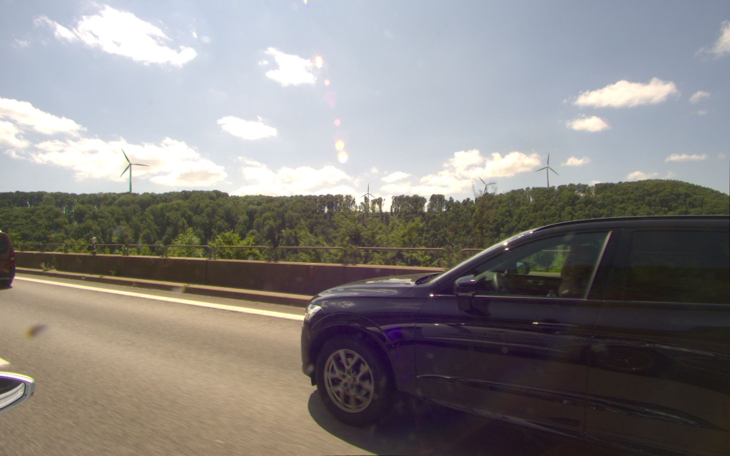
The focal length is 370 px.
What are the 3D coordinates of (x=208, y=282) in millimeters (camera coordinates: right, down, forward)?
(-4614, 1337, 11000)

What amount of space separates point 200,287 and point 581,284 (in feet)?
31.2

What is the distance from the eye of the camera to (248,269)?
33.3 ft

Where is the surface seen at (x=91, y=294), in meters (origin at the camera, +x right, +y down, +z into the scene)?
(-7.68, 1.60, 10.47)

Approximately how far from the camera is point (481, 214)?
11698 millimetres

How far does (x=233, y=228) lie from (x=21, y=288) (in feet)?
36.0

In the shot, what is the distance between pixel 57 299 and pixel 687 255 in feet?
40.1

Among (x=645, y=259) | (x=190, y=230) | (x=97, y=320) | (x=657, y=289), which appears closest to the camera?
(x=657, y=289)

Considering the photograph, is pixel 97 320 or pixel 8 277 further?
pixel 8 277

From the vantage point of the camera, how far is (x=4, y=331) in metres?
6.20

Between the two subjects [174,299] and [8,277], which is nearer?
[174,299]

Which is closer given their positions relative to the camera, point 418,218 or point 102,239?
point 418,218

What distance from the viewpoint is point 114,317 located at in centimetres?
741

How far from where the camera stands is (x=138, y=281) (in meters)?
11.9

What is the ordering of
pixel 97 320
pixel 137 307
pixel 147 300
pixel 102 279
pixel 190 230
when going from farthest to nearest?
pixel 190 230, pixel 102 279, pixel 147 300, pixel 137 307, pixel 97 320

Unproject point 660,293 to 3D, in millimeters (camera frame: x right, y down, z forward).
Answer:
(1671, 317, 2111)

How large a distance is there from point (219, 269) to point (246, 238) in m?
11.5

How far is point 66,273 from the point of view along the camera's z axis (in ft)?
47.7

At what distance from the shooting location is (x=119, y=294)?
10396mm

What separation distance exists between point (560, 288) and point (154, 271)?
41.4 feet

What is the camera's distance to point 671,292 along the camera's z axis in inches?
80.8

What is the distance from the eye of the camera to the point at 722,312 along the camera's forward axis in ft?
10.1

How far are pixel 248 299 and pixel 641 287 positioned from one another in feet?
27.2
